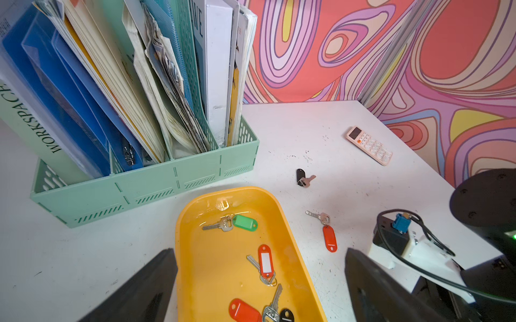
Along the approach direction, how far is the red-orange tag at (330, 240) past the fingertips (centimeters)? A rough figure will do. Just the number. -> 18
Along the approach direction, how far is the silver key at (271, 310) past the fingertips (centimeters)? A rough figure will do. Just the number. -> 8
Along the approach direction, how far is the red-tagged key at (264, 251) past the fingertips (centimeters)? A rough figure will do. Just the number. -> 15
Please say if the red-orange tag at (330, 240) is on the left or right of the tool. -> right
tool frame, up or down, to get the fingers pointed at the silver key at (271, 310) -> down
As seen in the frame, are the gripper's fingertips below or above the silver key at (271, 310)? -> above
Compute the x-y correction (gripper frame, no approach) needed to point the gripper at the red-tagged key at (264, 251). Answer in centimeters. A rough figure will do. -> 1 right; 19 down
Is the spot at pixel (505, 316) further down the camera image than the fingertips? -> yes
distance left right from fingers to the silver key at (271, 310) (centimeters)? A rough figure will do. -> 2 right
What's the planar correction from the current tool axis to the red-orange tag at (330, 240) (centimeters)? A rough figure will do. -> 14 right; 20 down
